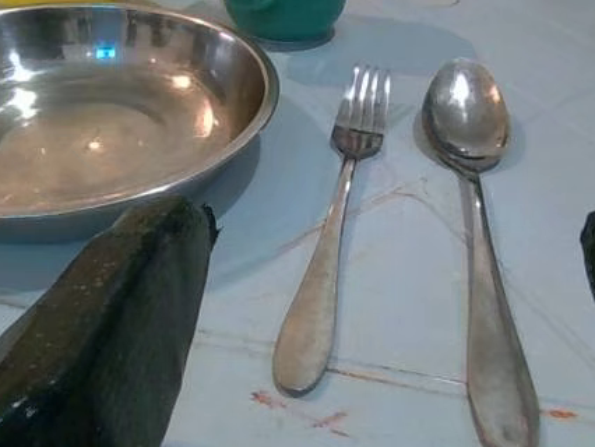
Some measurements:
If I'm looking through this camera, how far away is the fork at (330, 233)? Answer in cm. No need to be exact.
About 21 cm.
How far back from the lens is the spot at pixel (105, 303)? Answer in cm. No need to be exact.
About 7 cm.
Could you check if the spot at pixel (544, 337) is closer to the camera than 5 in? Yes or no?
No.
